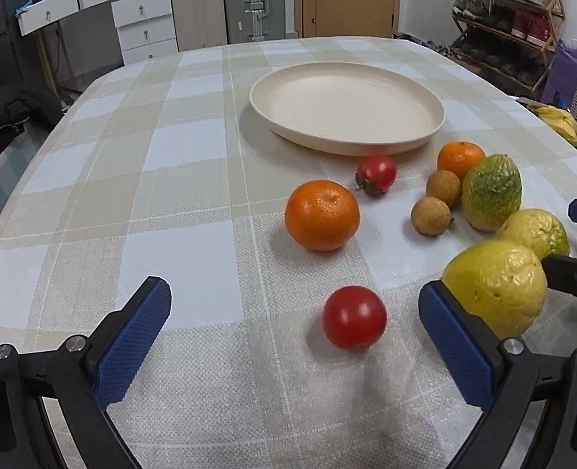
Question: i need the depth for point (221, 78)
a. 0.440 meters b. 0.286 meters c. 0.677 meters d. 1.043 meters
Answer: a

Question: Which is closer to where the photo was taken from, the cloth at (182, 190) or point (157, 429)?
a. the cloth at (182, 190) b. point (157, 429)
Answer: b

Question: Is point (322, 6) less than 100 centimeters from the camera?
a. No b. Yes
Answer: a

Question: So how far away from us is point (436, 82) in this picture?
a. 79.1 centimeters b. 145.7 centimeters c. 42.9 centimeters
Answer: c

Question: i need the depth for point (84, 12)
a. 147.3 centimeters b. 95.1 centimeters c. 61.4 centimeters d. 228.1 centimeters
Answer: a

